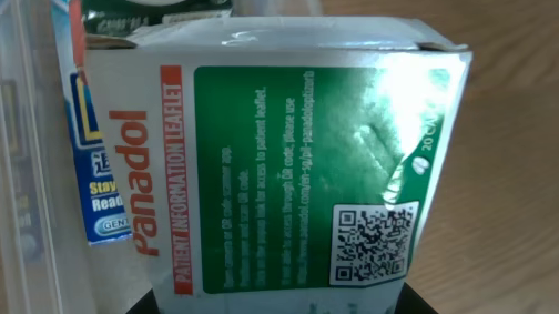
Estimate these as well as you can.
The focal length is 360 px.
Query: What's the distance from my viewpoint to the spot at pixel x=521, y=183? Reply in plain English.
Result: Looking through the camera, the spot at pixel x=521, y=183 is about 329 mm away.
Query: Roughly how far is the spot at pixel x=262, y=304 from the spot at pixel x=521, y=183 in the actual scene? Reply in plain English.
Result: Taking depth into account, the spot at pixel x=262, y=304 and the spot at pixel x=521, y=183 are 345 mm apart.
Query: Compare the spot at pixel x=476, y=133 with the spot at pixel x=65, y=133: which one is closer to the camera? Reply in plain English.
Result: Comparing the spot at pixel x=476, y=133 with the spot at pixel x=65, y=133, the nearer to the camera is the spot at pixel x=65, y=133.
